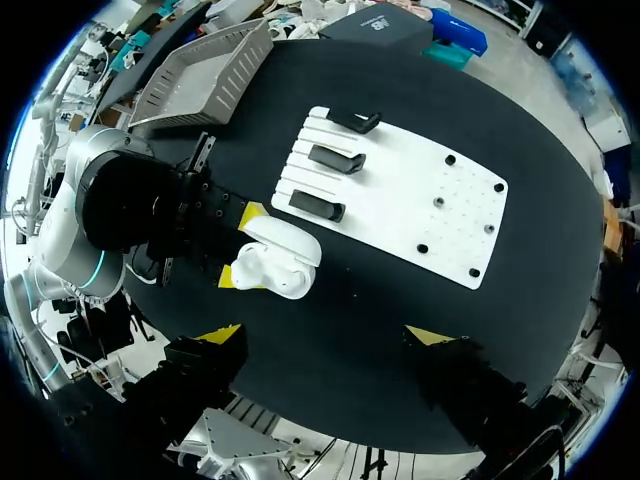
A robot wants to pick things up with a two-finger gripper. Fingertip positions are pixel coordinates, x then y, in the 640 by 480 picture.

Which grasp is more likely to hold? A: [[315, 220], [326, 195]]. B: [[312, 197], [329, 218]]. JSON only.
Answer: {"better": "A", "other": "too_narrow"}

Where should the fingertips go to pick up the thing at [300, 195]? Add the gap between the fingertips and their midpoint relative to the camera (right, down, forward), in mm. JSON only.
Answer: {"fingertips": [[314, 224], [326, 191]], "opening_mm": 43, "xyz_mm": [-4, -52, 250]}

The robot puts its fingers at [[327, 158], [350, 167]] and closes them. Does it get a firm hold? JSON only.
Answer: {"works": false, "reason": "too_narrow"}

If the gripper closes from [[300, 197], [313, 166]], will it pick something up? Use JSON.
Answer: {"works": false, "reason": "finger_hits_object"}

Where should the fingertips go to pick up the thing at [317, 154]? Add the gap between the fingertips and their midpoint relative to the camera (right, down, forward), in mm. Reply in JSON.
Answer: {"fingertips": [[332, 179], [344, 148]], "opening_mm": 43, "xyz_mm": [17, -107, 242]}

